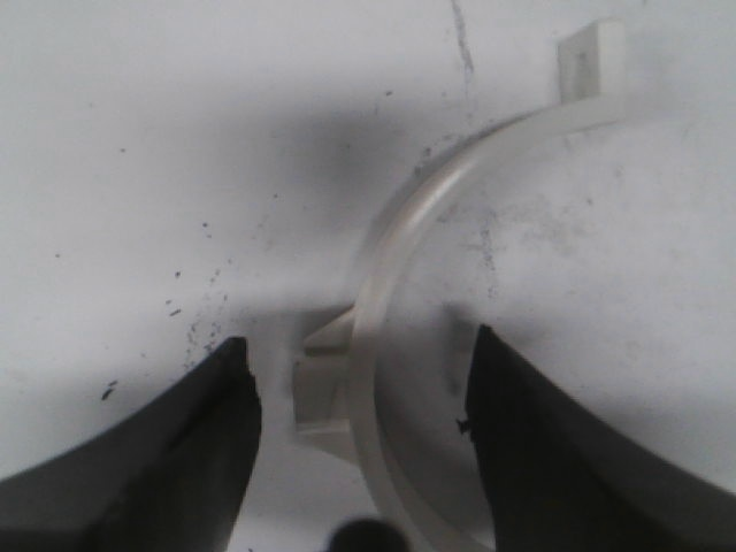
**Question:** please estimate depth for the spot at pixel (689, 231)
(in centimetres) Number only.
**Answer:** 14.0

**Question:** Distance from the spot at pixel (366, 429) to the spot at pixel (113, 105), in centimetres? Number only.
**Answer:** 9.6

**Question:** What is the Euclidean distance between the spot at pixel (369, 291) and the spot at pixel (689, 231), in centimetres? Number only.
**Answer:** 8.0

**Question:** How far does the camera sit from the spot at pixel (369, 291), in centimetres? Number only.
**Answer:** 13.4

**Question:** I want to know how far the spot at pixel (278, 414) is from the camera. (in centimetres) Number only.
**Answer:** 14.0

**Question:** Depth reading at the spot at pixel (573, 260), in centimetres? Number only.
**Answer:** 14.0

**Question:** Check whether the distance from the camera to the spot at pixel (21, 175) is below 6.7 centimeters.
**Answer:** no

